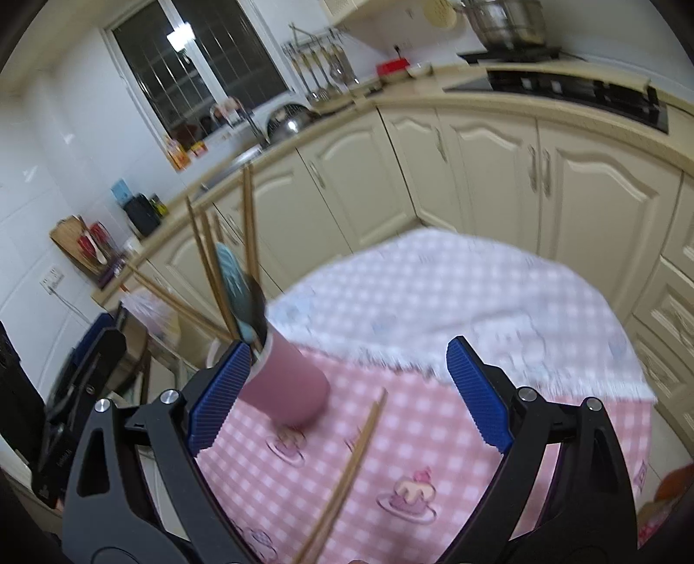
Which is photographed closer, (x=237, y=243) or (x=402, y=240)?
(x=402, y=240)

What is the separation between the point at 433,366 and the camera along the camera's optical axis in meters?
0.246

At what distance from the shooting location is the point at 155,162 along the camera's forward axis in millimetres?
1238

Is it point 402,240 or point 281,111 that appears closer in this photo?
point 402,240

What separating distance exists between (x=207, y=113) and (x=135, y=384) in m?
1.554

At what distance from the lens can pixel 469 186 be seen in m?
0.918

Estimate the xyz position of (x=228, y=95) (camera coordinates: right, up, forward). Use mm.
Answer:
(-772, 1096, 1323)

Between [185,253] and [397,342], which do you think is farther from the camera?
[185,253]

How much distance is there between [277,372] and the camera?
21.5 centimetres

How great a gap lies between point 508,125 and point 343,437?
0.792 metres

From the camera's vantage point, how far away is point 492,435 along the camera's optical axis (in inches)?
2.60

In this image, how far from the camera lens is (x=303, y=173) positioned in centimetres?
113.7

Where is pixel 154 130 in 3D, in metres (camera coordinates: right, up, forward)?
(-1.204, 0.842, 1.166)

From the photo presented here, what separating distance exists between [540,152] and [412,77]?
1.178 m

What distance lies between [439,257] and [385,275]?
7.9 centimetres

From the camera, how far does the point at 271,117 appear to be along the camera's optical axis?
1243 mm

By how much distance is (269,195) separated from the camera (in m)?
1.121
